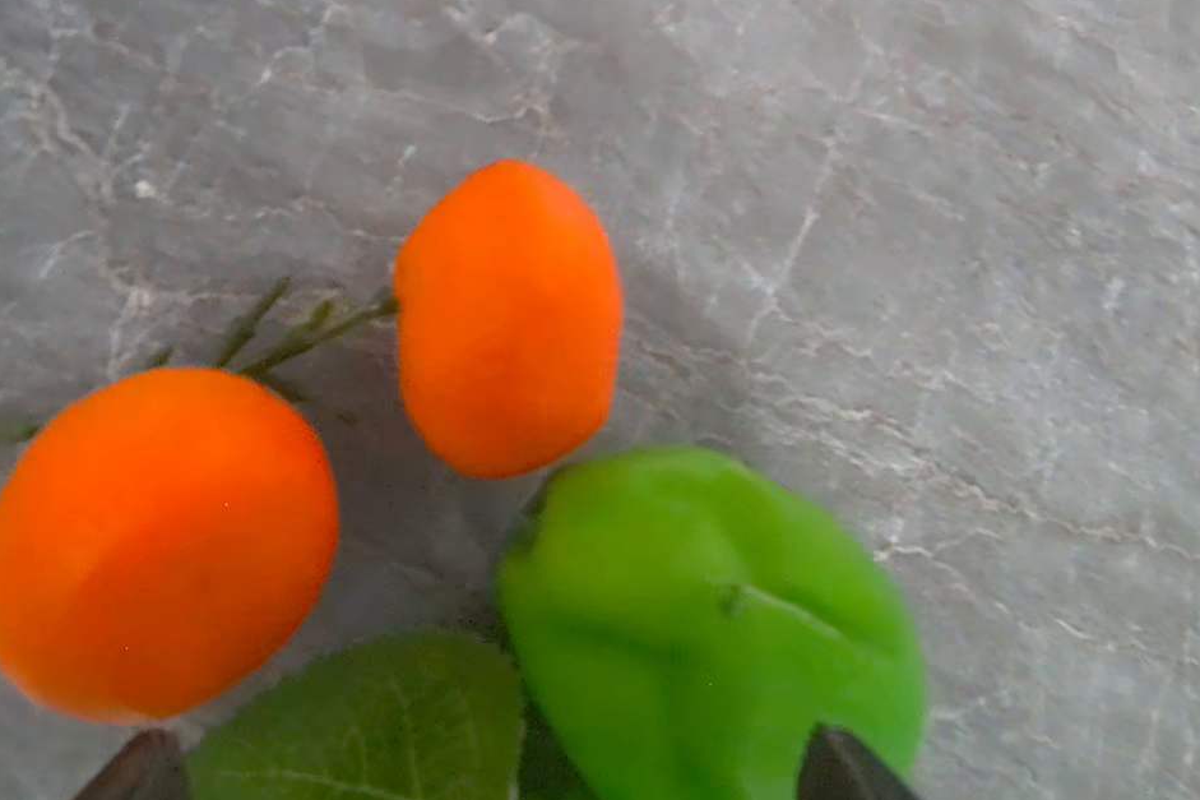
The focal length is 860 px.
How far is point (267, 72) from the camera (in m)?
0.15
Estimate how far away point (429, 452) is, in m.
0.15
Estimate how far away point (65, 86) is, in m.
0.14
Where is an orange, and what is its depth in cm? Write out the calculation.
Location: (153, 556)
Opposite edges: (40, 431), (267, 659)
Size in the image = √((267 − 40)² + (659 − 431)²) = 322 px
True size ≈ 3.8 cm
Distance = focal length × true size ÷ size in the image = 860 × 3.8 ÷ 322 = 10.1 cm
